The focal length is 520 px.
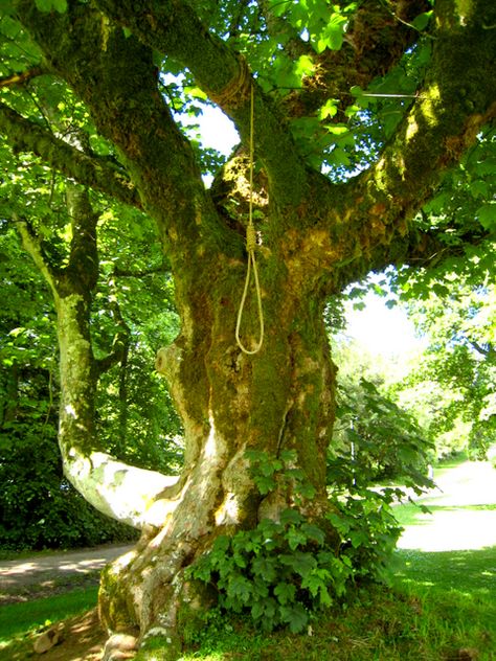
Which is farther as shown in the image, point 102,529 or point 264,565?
point 102,529

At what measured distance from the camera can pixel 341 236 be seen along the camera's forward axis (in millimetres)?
3773

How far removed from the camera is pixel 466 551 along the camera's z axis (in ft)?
42.9

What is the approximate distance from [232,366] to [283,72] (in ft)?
7.38

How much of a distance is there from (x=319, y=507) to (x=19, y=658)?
117 inches

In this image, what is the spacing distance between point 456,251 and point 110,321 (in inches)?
312

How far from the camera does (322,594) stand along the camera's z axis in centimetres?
329

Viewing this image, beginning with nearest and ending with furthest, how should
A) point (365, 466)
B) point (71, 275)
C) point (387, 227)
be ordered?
point (387, 227) → point (365, 466) → point (71, 275)

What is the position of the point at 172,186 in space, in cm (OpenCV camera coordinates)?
(-59, -112, 407)

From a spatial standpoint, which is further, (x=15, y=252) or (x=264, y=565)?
(x=15, y=252)

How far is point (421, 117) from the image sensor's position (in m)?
3.29

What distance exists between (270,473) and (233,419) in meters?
0.59

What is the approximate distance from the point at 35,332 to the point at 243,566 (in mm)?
8758

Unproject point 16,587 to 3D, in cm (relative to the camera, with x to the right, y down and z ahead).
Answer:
(-421, 466, 944)

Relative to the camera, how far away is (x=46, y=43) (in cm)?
368

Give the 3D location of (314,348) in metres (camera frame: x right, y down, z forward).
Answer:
(0.53, 0.15, 4.18)

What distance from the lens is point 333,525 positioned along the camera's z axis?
145 inches

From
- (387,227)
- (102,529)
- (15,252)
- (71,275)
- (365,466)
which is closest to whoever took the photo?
(387,227)

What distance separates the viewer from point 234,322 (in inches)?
164

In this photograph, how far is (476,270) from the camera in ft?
21.5

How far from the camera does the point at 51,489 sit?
14180 mm

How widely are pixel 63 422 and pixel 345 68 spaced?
455 cm

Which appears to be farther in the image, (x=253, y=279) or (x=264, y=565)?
(x=253, y=279)
